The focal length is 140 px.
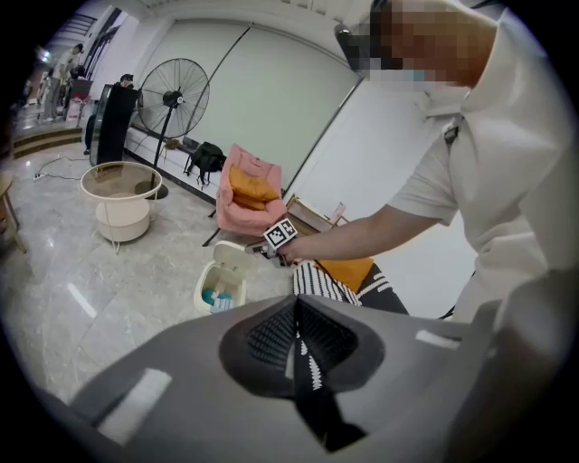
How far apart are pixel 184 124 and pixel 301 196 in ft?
5.37

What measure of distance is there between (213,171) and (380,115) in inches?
89.54

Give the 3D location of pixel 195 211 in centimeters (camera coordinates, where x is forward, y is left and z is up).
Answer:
(143.2, 113.3, 21.7)

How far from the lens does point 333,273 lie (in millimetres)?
1129

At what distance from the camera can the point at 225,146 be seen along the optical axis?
61.91 inches

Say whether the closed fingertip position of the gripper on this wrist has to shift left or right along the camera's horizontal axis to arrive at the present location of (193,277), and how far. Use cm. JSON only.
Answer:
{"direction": "left", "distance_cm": 72.6}

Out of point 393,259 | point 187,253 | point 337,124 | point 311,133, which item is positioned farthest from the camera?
point 311,133

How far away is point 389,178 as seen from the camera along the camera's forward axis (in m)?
1.51

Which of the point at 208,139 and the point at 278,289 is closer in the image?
the point at 278,289

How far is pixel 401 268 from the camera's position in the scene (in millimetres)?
1015

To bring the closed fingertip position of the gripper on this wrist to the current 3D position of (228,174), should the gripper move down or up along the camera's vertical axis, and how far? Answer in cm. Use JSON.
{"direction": "up", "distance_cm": 55.2}

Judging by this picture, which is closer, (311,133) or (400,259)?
(400,259)

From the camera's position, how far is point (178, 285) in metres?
0.73

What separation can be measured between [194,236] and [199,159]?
39.98 inches

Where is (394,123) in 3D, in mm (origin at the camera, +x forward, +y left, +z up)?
(1241, -1349, 1378)

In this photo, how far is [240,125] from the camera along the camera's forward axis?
1.46 m

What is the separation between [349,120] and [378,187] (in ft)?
3.00

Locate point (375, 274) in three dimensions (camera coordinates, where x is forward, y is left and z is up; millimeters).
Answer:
(1147, -811, -433)

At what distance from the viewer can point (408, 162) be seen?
140.7 cm

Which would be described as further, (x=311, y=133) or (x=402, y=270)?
(x=311, y=133)

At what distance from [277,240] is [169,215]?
54.96 inches

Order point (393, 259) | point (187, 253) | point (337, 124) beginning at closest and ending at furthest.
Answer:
point (187, 253), point (393, 259), point (337, 124)

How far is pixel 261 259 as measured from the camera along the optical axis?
1436 mm

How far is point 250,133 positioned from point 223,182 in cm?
98.4

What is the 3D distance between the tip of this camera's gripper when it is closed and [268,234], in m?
0.34

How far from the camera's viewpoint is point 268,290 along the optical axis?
115.9cm

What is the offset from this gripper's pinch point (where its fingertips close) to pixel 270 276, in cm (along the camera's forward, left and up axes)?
(120.3, 21.6, -41.7)
